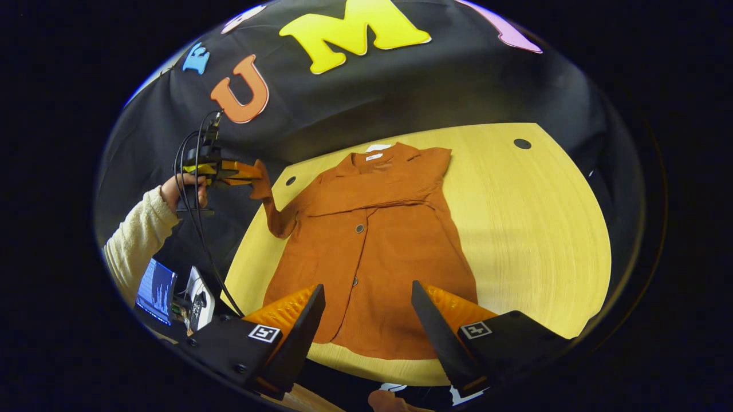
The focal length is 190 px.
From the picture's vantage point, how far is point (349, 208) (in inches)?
16.71

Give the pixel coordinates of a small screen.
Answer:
(155, 289)

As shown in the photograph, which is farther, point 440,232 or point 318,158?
point 318,158

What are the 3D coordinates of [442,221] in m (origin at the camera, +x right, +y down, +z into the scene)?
(0.136, 0.023, 0.315)

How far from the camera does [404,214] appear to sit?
0.367 metres

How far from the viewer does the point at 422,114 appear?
483 mm

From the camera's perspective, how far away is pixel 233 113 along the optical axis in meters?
0.473

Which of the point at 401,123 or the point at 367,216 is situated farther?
the point at 401,123

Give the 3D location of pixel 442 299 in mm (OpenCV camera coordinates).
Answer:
(52, 70, 106)

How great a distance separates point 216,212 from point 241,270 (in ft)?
1.828

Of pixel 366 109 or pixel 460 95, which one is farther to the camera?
pixel 366 109

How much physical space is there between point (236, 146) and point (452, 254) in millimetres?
946

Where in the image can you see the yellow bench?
(532,229)

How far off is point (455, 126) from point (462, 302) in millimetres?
614

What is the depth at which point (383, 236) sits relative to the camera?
13.71 inches

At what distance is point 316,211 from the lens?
18.87 inches

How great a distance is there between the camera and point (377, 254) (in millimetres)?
327

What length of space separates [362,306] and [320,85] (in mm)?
627

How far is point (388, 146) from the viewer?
22.59 inches
